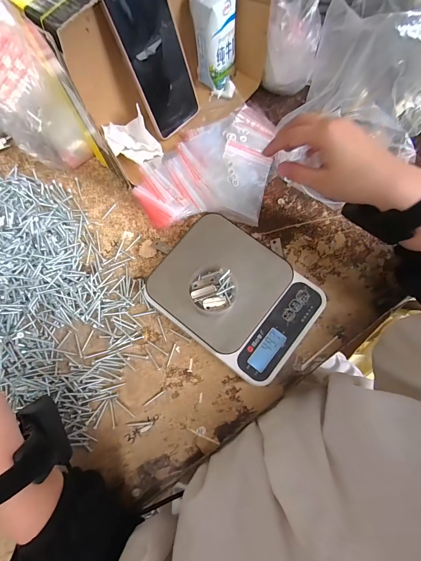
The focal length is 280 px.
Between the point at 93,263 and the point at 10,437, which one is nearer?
the point at 10,437

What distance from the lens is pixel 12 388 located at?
31.6 cm

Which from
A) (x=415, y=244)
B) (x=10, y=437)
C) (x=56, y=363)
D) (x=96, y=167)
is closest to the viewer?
(x=10, y=437)

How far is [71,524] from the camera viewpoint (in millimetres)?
219

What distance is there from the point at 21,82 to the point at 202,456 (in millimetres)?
521

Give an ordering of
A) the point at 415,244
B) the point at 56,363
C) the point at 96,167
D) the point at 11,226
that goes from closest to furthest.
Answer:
the point at 415,244, the point at 56,363, the point at 11,226, the point at 96,167

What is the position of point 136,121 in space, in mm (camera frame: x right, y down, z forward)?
(-110, -226, 416)

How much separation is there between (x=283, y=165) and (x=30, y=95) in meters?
0.34

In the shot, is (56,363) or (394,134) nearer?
(56,363)

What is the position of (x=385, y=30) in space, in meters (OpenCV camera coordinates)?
(0.175, -0.250, 0.317)

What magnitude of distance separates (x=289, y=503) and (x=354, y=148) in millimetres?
307

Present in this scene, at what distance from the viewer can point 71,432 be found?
307 millimetres

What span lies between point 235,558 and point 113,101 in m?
0.51

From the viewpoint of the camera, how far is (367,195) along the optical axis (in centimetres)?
28.8

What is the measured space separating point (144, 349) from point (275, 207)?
0.875 feet

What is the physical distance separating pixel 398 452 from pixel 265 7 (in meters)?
0.51

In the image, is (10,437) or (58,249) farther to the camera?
(58,249)

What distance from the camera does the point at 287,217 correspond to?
0.41 m

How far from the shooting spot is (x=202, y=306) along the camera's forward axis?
1.024ft

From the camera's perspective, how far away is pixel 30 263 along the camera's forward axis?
1.169ft

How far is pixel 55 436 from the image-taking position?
0.889ft

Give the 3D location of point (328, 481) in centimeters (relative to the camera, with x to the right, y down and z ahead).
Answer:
(8.9, 15.4, 20.7)

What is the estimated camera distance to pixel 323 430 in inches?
9.86
